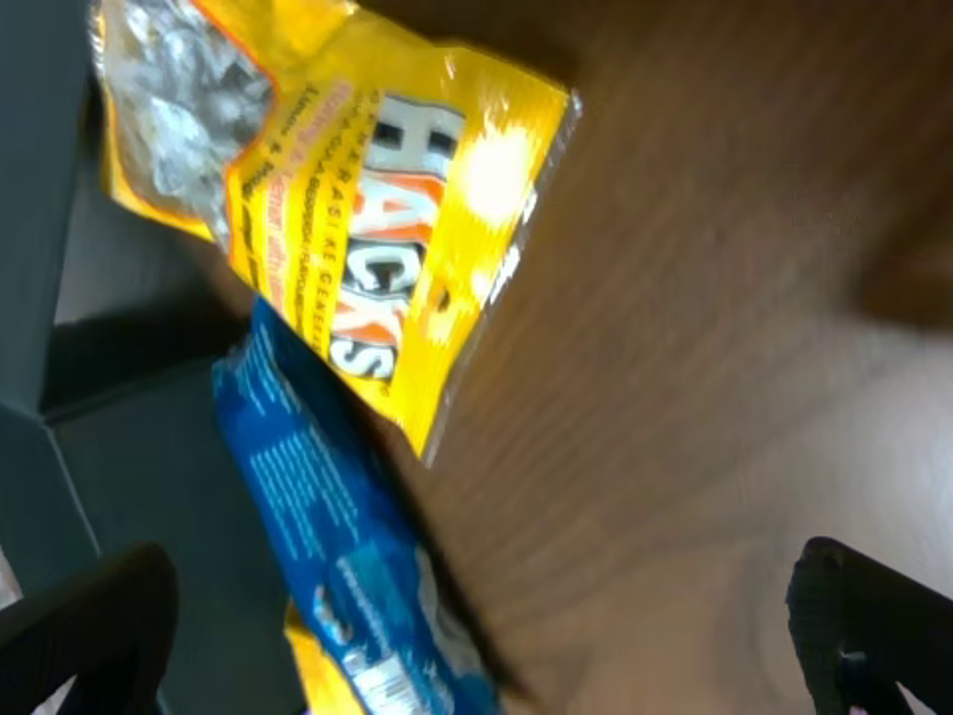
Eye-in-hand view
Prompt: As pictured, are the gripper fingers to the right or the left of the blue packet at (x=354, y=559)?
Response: right

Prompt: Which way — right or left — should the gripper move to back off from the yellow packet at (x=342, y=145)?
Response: right

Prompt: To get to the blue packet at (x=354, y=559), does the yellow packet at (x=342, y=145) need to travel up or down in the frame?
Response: down

